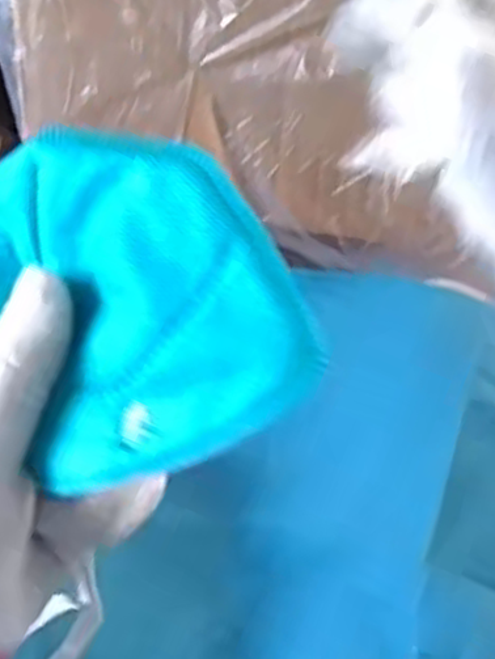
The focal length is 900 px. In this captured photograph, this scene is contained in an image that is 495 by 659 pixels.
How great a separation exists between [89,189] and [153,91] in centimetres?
38.8

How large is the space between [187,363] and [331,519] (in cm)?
32.1

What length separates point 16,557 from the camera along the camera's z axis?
11.42 inches

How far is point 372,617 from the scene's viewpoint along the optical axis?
51.5cm

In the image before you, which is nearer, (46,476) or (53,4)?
(46,476)

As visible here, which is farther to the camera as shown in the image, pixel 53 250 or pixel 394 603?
pixel 394 603

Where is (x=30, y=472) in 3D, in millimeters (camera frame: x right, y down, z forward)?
(-64, 41, 279)

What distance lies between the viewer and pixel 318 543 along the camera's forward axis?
54.7 cm

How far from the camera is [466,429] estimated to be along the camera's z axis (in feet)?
1.744

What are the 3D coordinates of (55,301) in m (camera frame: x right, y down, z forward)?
(-0.055, -0.009, 0.265)

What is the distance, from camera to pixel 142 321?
25.9 centimetres

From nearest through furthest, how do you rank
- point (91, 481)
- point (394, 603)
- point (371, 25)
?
point (91, 481)
point (371, 25)
point (394, 603)

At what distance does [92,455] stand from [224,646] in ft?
1.021

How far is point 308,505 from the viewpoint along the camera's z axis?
1.830ft

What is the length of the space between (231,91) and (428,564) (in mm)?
334

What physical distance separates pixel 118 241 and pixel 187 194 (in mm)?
27

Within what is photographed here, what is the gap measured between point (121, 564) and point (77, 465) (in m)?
0.273

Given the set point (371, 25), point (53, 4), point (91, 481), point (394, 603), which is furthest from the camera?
point (53, 4)

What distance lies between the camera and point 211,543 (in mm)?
543

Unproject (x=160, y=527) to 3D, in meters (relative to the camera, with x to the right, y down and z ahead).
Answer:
(-0.049, 0.110, 0.532)

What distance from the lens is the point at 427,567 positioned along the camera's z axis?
19.76 inches

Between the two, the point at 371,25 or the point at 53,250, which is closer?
the point at 53,250

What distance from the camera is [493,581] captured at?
0.505 meters
